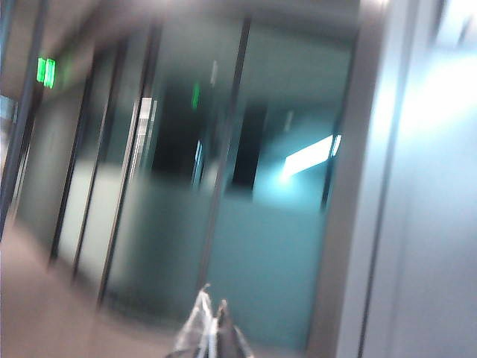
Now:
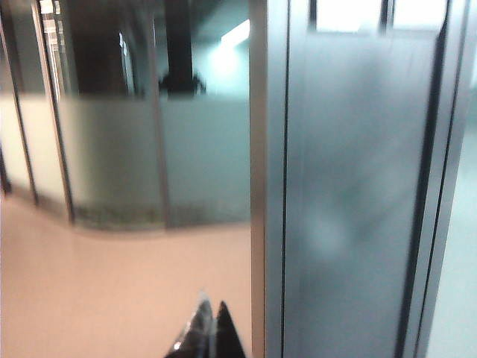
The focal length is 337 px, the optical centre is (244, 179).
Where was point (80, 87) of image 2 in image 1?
[152, 171]
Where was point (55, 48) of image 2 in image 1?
[143, 133]
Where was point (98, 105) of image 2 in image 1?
[163, 189]
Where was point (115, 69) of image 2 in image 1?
[188, 161]
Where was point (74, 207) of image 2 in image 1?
[107, 285]
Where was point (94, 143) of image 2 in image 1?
[148, 223]
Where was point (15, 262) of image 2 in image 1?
[30, 326]
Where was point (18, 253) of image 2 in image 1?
[37, 318]
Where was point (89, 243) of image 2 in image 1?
[108, 326]
